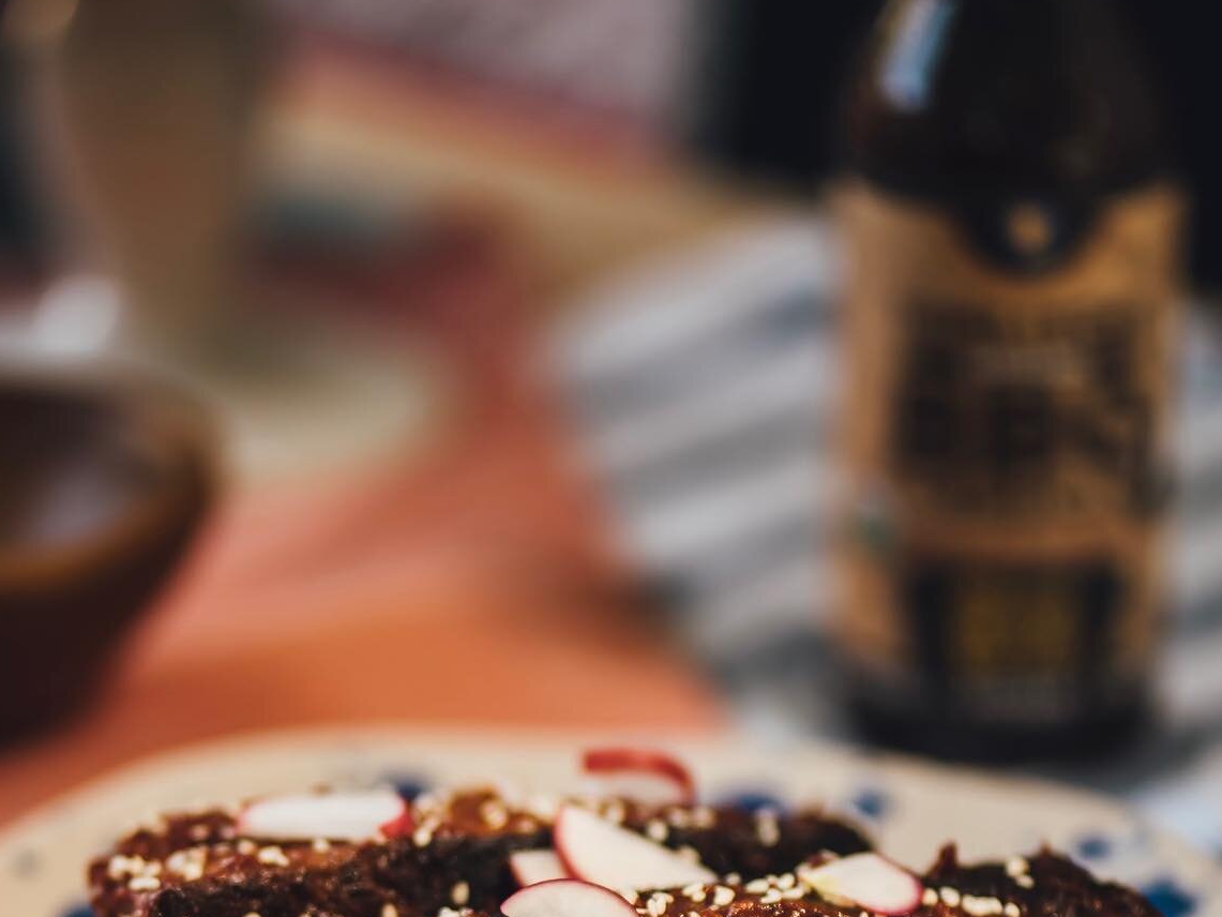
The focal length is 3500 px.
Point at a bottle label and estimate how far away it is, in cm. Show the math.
Position in the image: (1004, 452)
Opposite edges: (992, 722), (1019, 201)
Span in pixels = √((1019 − 992)² + (722 − 201)²) = 522 px
Real span ≈ 10.5 cm
Distance from the camera = focal length × real span ÷ span in pixels = 3500 × 10.5 ÷ 522 = 70.4 cm
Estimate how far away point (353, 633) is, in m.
0.824
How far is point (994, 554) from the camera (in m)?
0.706
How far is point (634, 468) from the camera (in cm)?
92.2
